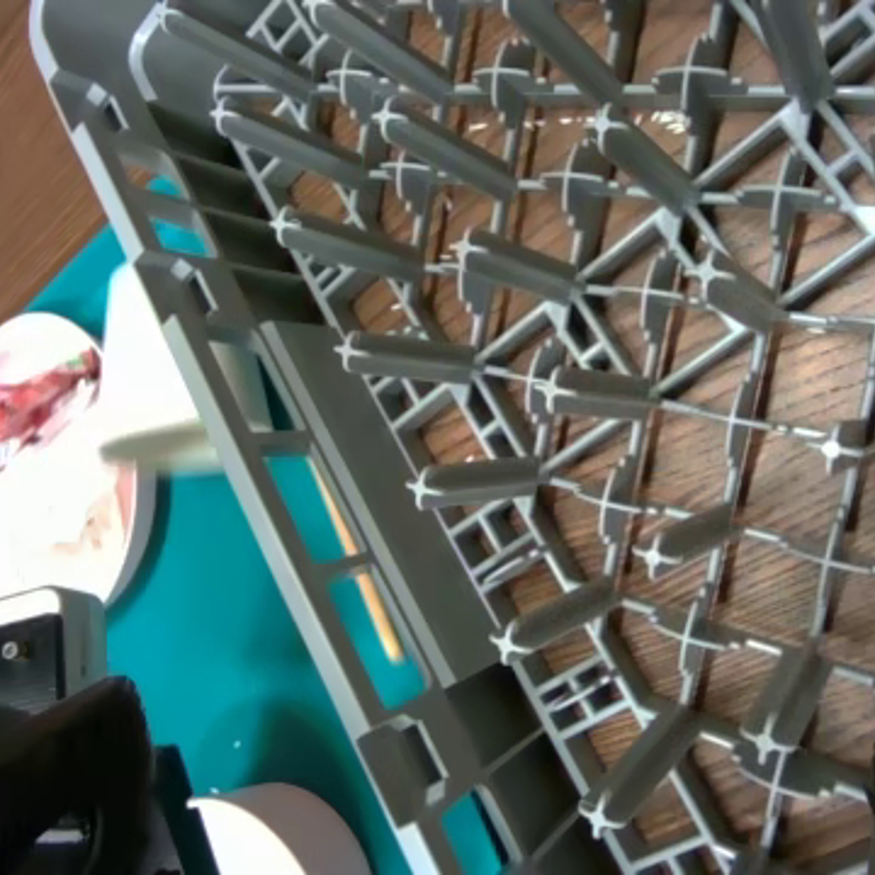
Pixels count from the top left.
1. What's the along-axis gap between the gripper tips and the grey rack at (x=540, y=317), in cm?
22.7 centimetres
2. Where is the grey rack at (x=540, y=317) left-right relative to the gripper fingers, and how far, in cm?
right: 1.1 centimetres
